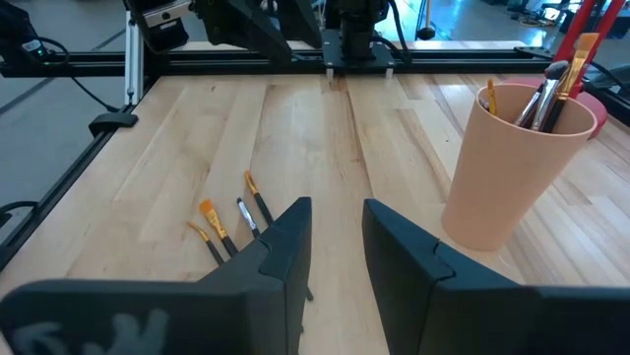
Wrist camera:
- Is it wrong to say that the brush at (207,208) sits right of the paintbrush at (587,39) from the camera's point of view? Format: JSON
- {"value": "yes"}
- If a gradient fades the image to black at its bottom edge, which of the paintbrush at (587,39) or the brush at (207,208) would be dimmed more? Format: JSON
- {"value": "the brush"}
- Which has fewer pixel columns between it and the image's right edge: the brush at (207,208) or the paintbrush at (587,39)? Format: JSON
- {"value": "the paintbrush"}
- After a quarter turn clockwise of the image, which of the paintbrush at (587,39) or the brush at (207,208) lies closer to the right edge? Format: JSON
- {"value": "the paintbrush"}
